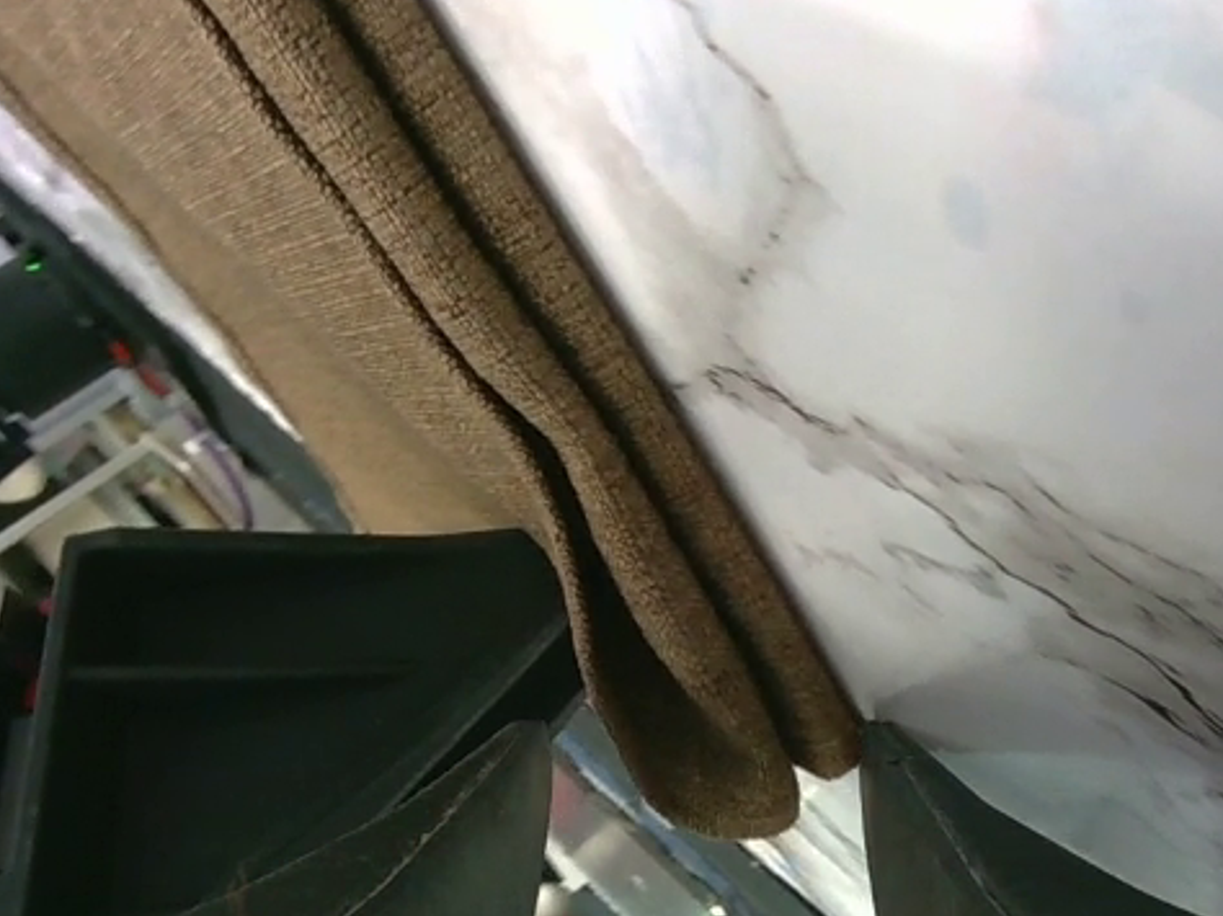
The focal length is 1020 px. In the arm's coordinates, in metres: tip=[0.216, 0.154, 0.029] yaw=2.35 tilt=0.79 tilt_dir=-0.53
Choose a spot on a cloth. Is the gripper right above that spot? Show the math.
Cloth: pixel (396, 359)
Spot straight below the gripper: (706, 742)
Error right in the picture ≈ -0.066 m
Error up in the picture ≈ 0.030 m
Picture right, in the arm's axes = (cos(yaw), sin(yaw)) = (cos(2.35), sin(2.35)) = (-0.703, 0.711)
Picture up, in the arm's axes = (-sin(yaw), cos(yaw)) = (-0.711, -0.703)
Move = error right × picture right + error up × picture up = -0.066 × (-0.703, 0.711) + 0.030 × (-0.711, -0.703) = (0.025, -0.068) m
Goal = tip + move = (0.216, 0.154) + (0.025, -0.068) = (0.241, 0.086) m
Distance to move = √(0.025² + (-0.068)²) = 0.072 m
Lined up (within 0.02 m)? 0.072 ≥ 0.02, so no
